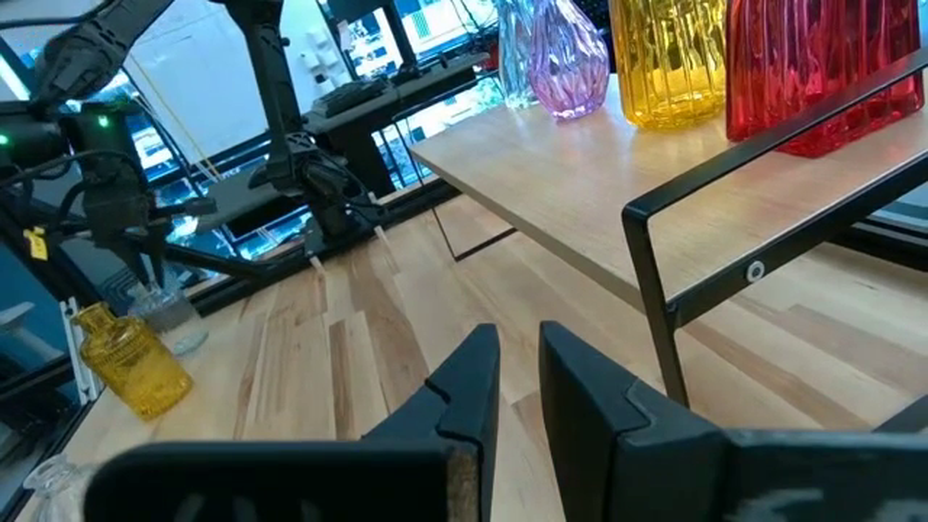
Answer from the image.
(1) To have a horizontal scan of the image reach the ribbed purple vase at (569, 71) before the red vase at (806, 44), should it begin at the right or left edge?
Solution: left
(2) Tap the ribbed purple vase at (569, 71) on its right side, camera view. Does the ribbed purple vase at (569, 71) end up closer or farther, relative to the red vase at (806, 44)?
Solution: farther
